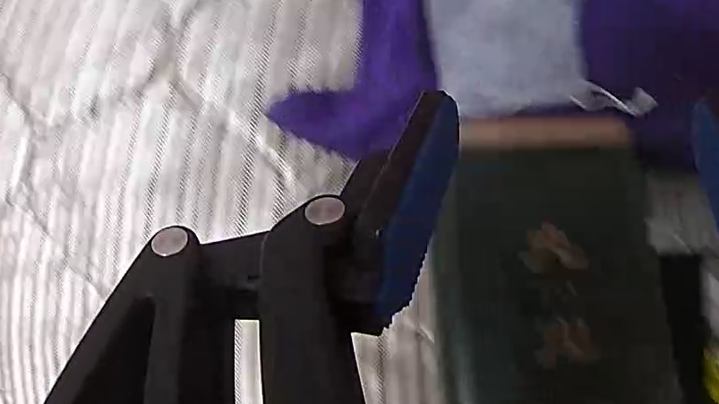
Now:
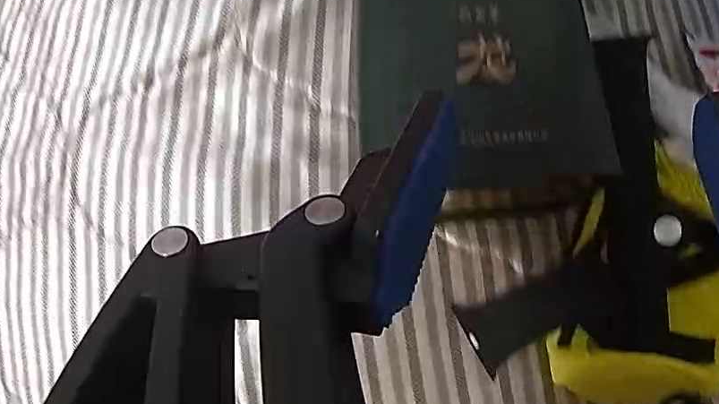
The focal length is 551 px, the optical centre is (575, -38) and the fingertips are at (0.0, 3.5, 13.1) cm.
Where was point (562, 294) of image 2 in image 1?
out of view
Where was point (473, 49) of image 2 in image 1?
[553, 330]
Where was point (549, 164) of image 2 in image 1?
out of view
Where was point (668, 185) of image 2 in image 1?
[718, 395]
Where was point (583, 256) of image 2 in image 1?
out of view
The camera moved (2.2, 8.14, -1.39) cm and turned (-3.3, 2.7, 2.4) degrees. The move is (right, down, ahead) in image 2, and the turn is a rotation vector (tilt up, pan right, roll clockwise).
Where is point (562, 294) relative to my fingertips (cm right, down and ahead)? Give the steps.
Match in image 1: out of view, so can't triangulate
Depth by eye ≈ 17.1 cm
Right of the camera ≈ -0.5 cm
Down from the camera ≈ 11.8 cm
From the fingertips = (right, down, depth) − fingertips = (-0.5, 11.8, 17.1) − (0.0, 3.5, 13.1) = (-0.5, 8.3, 4.0) cm
If I closed now, would that point be between the fingertips? no
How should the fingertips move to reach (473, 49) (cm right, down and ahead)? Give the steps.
Match in image 1: (553, 330)
Lens distortion: too large to triangulate
Depth by eye ≈ 16.8 cm
Right of the camera = (x − centre x) × depth ÷ focal length = (473 − 575) × 16.8 ÷ 551 = -3.1 cm
Down from the camera = (y − centre y) × depth ÷ focal length = (49 − (-38)) × 16.8 ÷ 551 = 2.7 cm
From the fingertips = (right, down, depth) − fingertips = (-3.1, 2.7, 16.8) − (0.0, 3.5, 13.1) = (-3.1, -0.8, 3.7) cm
If I closed now, would that point be between the fingertips? no
